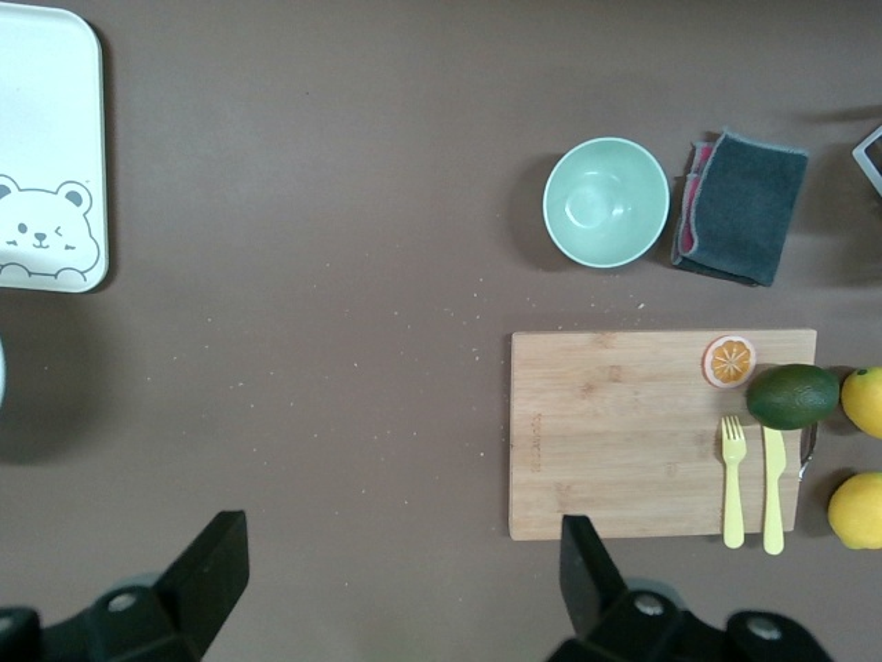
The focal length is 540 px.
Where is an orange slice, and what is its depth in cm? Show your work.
Position in the image: (731, 357)
Opposite edges: (729, 335), (729, 388)
Apparent span = 388 - 335 = 53 px
Real span ≈ 5.7 cm
Depth = focal length · real span / apparent span = 540 · 5.7 / 53 = 58.1 cm
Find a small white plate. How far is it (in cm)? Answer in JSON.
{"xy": [53, 199], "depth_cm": 53.8}
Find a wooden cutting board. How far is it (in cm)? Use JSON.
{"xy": [616, 413], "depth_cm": 57.9}
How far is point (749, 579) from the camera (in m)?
0.632
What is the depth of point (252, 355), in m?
0.574
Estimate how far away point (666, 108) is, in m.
0.539
